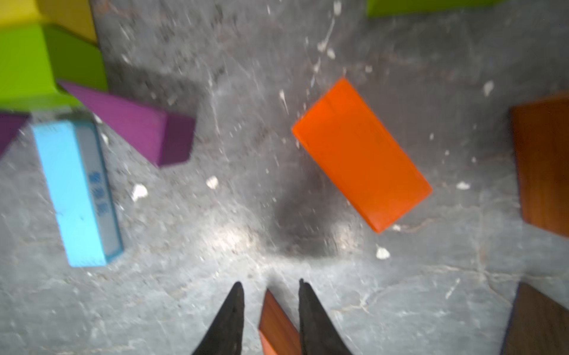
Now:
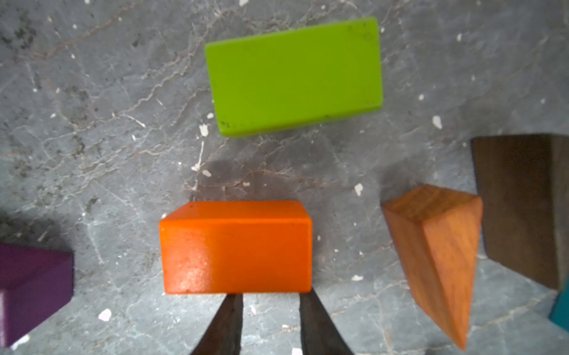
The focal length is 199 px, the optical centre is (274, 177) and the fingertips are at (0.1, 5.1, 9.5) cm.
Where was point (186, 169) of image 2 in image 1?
[312, 48]
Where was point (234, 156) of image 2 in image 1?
[362, 38]
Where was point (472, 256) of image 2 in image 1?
out of view
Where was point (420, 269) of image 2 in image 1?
[557, 168]
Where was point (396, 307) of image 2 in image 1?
[500, 224]
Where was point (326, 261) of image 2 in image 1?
[434, 162]
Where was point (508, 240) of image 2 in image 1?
out of view
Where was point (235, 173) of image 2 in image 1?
[359, 57]
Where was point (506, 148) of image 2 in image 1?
out of view
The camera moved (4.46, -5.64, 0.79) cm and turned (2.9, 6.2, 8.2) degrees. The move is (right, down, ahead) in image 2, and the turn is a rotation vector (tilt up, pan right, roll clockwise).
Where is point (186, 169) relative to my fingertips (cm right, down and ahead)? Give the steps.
Match in image 1: (312, 48)
Lens distortion: small
Corrected for the turn = (312, 48) rotated by (-2.9, -6.2, -8.2) degrees = (272, 61)
Parallax in y = 61 - 169 = -108 px
Pixels from centre = 61 - 177 = -116 px
Depth = (focal length * move down - pixels from centre * move ahead) / parallax = (199 * (-5.64) - (-116) * 0.79) / (-108) = (-1122.36 - (-91.64)) / (-108) = -1030.72 / (-108) = 9.5 cm
Right of the camera = (x - centre x) * depth / focal length = (186 - 274) * 9.5 / 199 = -4.2 cm
Down from the camera = (y - centre y) * depth / focal length = (169 - 177) * 9.5 / 199 = -0.4 cm
Offset = (right, down, depth) - fingertips = (-4.2, -0.4, 9.5) - (0.1, 5.1, 9.5) = (-4.3, -5.5, 0.0) cm
Between the fingers? no
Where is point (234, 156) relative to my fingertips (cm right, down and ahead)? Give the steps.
Match in image 1: (362, 38)
Lens distortion: small
Corrected for the turn = (362, 38) rotated by (-2.9, -6.2, -8.2) degrees = (317, 48)
Parallax in y = 48 - 156 = -108 px
Pixels from centre = 48 - 177 = -129 px
Depth = (focal length * move down - pixels from centre * move ahead) / parallax = (199 * (-5.64) - (-129) * 0.79) / (-108) = (-1122.36 - (-101.91)) / (-108) = -1020.45 / (-108) = 9.4 cm
Right of the camera = (x - centre x) * depth / focal length = (234 - 274) * 9.4 / 199 = -1.9 cm
Down from the camera = (y - centre y) * depth / focal length = (156 - 177) * 9.4 / 199 = -1.0 cm
Offset = (right, down, depth) - fingertips = (-1.9, -1.0, 9.4) - (0.1, 5.1, 9.5) = (-2.0, -6.1, -0.1) cm
Between the fingers? no
